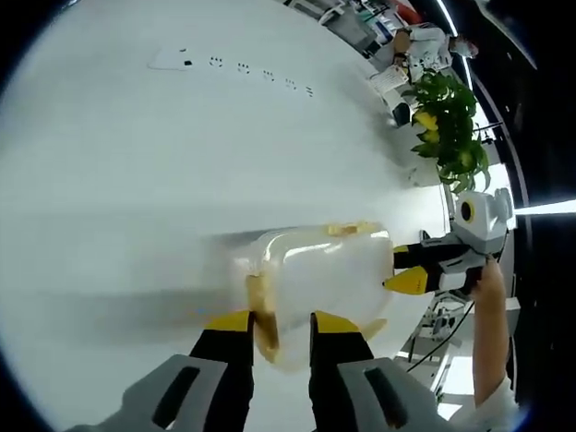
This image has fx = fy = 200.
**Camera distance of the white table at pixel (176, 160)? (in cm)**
Roughly 15.4 cm

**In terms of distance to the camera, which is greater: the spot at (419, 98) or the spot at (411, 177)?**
The spot at (411, 177)

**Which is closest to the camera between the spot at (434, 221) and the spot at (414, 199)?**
The spot at (414, 199)

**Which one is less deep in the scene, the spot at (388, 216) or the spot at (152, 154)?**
The spot at (152, 154)

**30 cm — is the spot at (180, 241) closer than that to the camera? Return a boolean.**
True

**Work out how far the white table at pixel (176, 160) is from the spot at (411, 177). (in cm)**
Roughly 57.5 cm

